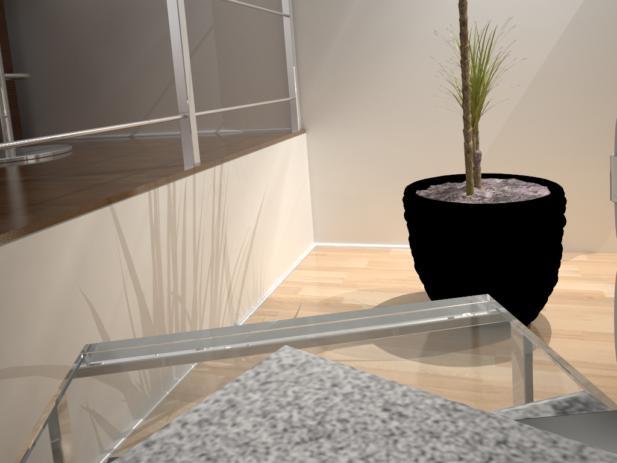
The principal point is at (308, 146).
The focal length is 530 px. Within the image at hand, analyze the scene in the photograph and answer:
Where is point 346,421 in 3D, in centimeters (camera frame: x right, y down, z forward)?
(1, 11, 20)

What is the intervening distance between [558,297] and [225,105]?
1321 mm

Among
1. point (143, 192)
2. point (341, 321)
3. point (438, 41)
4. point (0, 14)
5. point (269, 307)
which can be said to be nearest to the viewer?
point (341, 321)

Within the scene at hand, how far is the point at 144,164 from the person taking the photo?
132cm

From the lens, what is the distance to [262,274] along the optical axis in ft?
5.11

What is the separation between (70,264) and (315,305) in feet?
2.62

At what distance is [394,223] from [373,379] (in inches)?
67.9

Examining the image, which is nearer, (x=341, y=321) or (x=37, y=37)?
(x=341, y=321)

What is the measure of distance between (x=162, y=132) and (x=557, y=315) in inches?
61.8

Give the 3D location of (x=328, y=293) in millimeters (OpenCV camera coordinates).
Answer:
(60, 435, 1563)

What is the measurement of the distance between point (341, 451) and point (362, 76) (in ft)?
5.71

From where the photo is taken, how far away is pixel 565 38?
5.46ft

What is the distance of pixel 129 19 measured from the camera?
2146mm

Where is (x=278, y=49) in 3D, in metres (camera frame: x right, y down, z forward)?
(-0.11, -0.36, 1.97)

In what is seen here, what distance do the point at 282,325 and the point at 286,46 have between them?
152 centimetres

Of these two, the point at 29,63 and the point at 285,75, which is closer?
the point at 285,75

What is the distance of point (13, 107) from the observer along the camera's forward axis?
2.27m

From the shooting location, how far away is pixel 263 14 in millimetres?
1965

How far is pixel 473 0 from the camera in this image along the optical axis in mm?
1734

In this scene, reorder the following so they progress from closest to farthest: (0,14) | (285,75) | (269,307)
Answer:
1. (269,307)
2. (285,75)
3. (0,14)

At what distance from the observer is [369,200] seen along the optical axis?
6.37 feet

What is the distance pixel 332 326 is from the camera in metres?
0.49

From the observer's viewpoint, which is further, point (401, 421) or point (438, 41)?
point (438, 41)
